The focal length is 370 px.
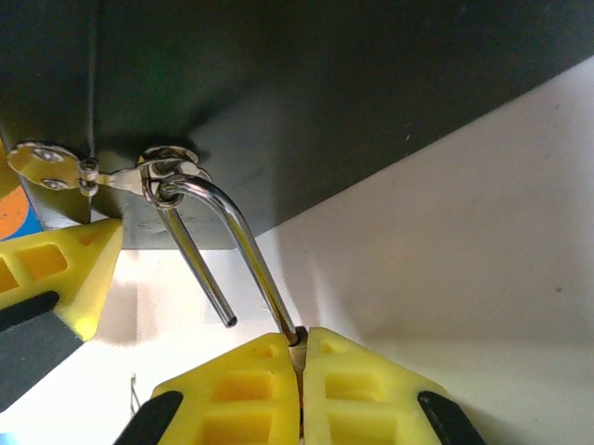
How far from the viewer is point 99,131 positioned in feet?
0.235

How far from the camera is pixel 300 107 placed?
68 millimetres

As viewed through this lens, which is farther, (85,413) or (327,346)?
(85,413)

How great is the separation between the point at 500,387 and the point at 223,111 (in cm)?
7.5

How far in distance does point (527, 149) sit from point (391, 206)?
3.6 centimetres

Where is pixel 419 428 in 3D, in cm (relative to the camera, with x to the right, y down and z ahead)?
(1.9, 3.2, 5.5)

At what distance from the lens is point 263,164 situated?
0.092 m

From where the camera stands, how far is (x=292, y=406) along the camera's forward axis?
0.203 feet

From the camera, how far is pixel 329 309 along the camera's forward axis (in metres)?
0.122

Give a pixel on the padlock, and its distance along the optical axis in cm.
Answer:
(297, 347), 8.3 cm

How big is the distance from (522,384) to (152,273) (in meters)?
0.462

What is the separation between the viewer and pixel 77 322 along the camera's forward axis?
10.2 centimetres

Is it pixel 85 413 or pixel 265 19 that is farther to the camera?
pixel 85 413

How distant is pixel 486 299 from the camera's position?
0.074 meters

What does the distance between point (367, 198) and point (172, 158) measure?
2.19 inches

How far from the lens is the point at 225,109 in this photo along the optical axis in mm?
68

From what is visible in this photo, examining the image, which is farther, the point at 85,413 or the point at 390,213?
the point at 85,413

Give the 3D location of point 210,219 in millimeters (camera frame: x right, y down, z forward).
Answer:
(-32, -1, 139)
